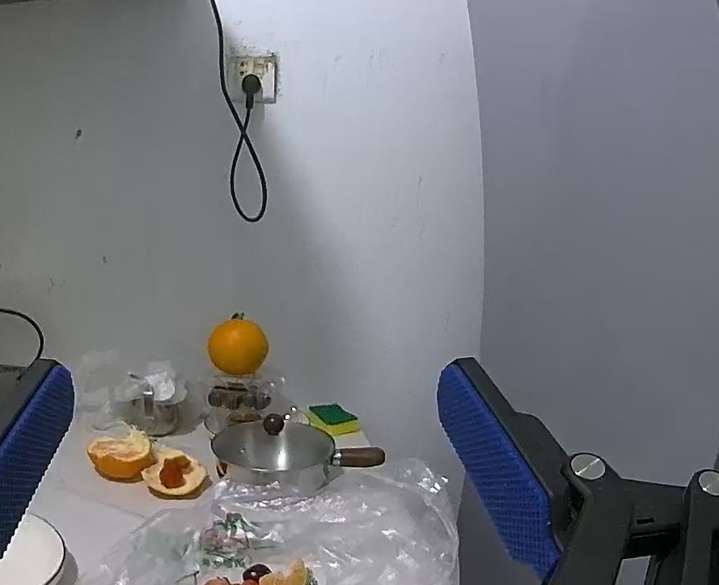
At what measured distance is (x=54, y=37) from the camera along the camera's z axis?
0.74m

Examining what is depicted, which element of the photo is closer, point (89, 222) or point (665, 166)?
point (665, 166)

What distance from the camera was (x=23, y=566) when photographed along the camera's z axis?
367 millimetres

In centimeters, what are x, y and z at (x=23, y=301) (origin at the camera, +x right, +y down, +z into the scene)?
(-63.7, 3.6, 79.6)

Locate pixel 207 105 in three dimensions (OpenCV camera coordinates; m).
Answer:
(-0.274, -0.342, 0.834)

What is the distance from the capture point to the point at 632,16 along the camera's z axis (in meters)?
0.39

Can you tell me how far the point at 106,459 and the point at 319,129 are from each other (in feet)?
2.20

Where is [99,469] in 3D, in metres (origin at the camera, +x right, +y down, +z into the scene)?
(-0.347, 0.263, 0.599)

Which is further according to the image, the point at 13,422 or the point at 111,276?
the point at 111,276

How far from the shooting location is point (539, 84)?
57.3cm

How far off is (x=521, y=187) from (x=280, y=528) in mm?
516

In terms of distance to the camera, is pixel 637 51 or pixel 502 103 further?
pixel 502 103

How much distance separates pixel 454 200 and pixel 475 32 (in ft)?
1.12

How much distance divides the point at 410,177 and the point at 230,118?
1.175ft

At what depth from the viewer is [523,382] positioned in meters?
0.66

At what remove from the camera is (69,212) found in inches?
31.46

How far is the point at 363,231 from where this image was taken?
92.6 centimetres

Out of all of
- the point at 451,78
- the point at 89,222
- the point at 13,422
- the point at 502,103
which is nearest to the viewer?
the point at 13,422

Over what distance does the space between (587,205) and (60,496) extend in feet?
2.42

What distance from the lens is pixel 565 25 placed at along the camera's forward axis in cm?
49.2

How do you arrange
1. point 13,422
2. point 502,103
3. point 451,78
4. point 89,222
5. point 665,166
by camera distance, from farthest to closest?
point 451,78 → point 89,222 → point 502,103 → point 665,166 → point 13,422

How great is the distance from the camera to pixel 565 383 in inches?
22.19

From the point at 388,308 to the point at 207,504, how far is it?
0.56 meters
